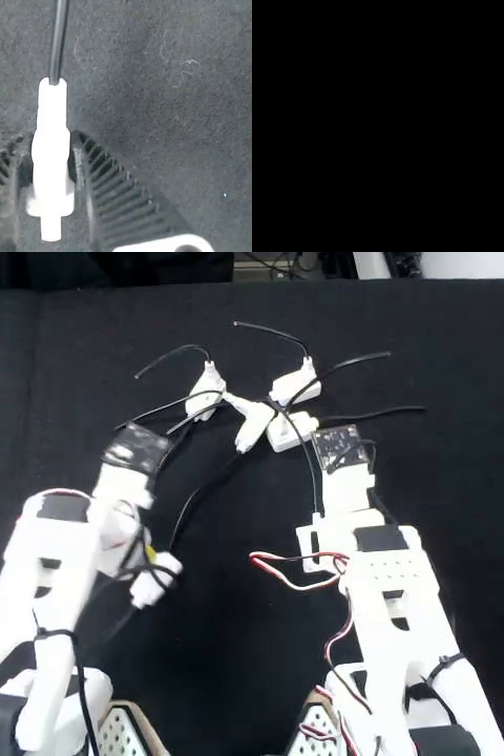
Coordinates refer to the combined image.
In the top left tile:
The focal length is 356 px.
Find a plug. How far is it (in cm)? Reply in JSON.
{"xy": [50, 155], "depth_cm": 11.4}
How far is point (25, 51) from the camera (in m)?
0.147
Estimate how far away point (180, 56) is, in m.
0.148
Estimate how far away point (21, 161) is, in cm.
11.0
